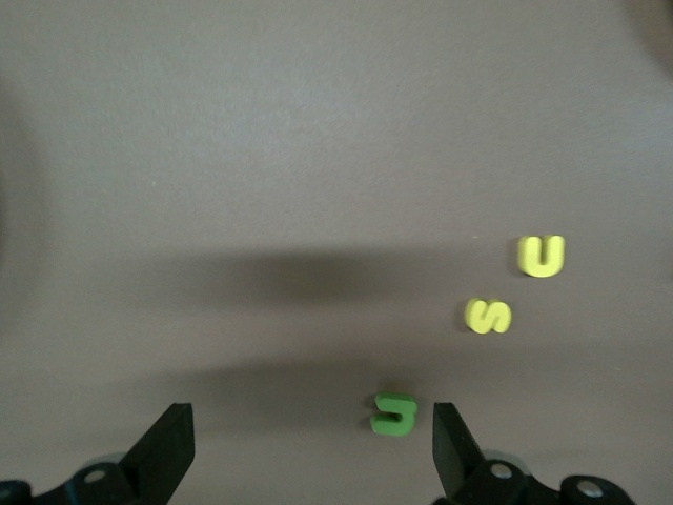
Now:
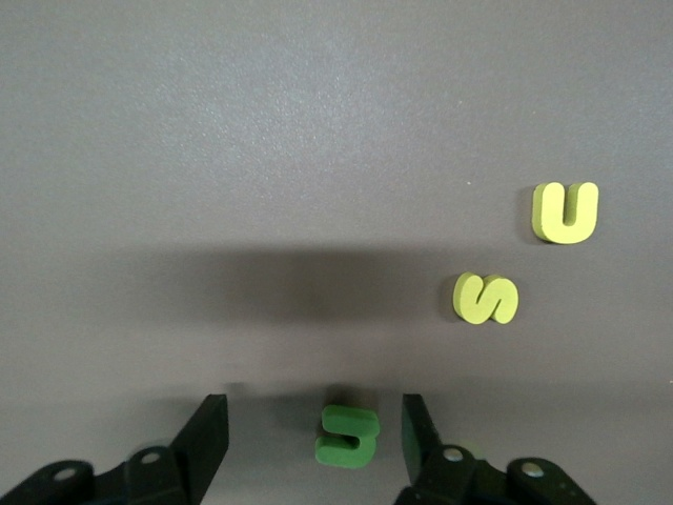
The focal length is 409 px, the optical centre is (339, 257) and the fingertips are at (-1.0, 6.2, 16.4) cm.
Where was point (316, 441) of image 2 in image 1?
[372, 418]
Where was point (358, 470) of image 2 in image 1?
[403, 437]
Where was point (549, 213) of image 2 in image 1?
[530, 256]
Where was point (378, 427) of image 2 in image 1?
[415, 406]
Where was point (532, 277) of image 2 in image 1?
[519, 299]
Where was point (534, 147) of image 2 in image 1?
[518, 211]
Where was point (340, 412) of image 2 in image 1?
[388, 396]
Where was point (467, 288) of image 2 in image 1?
[475, 309]
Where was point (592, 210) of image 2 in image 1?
[560, 255]
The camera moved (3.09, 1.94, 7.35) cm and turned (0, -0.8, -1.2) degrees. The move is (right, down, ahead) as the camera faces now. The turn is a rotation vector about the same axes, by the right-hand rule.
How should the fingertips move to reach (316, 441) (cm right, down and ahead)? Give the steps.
Match in image 1: (372, 418)
Lens distortion: small
With the camera's turn undone = (372, 418) rotated by (0, 0.8, 1.2) degrees = (374, 419)
Parallax in x = 374 - 316 = 58 px
Pixels from centre = 374 - 339 = 35 px
Depth = (focal length × move right - pixels from centre × move ahead) / parallax = (409 × 3.09 - 35 × 7.35) / 58 = (1263.81 - 257.25) / 58 = 1006.56 / 58 = 17.4 cm
Right of the camera = (x - centre x) × depth / focal length = (316 - 339) × 17.4 / 409 = -1.0 cm
Down from the camera = (y - centre y) × depth / focal length = (441 - 257) × 17.4 / 409 = 7.8 cm
From the fingertips = (right, down, depth) - fingertips = (-1.0, 7.8, 17.4) - (-1.0, 6.2, 16.4) = (0.0, 1.6, 1.0) cm
Between the fingers? maybe
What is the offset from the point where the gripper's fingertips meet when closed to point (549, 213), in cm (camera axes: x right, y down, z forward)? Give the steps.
Match in image 1: (530, 256)
Lens distortion: small
With the camera's turn undone = (530, 256) rotated by (0, 0.8, 1.2) degrees = (537, 260)
Parallax in y = 260 - 213 = 47 px
Pixels from centre = 260 - 257 = 3 px
Depth = (focal length × move down - pixels from centre × move ahead) / parallax = (409 × 1.94 - 3 × 7.35) / 47 = (793.46 - 22.05) / 47 = 771.41 / 47 = 16.4 cm
Right of the camera = (x - centre x) × depth / focal length = (549 - 339) × 16.4 / 409 = 8.4 cm
Down from the camera = (y - centre y) × depth / focal length = (213 - 257) × 16.4 / 409 = -1.8 cm
From the fingertips = (right, down, depth) - fingertips = (8.4, -1.8, 16.4) - (-1.0, 6.2, 16.4) = (9.4, -8.0, 0.0) cm
Between the fingers? no
